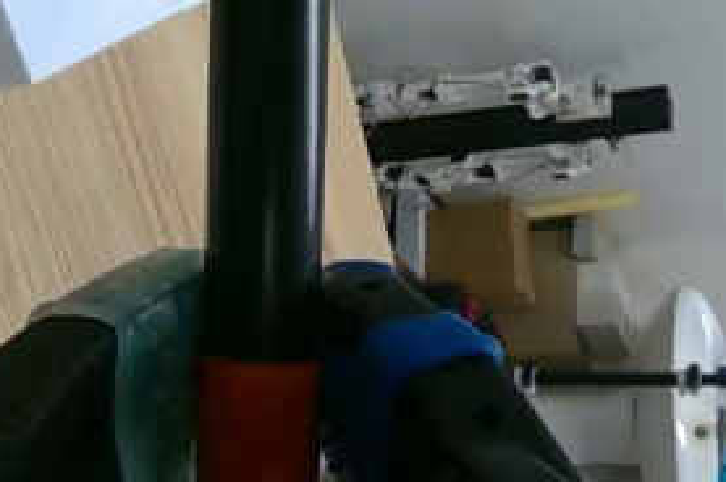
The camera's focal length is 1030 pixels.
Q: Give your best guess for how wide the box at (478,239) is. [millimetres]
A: I'd estimate 241 millimetres.
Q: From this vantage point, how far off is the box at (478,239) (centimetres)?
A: Somewhere near 239.6 centimetres.
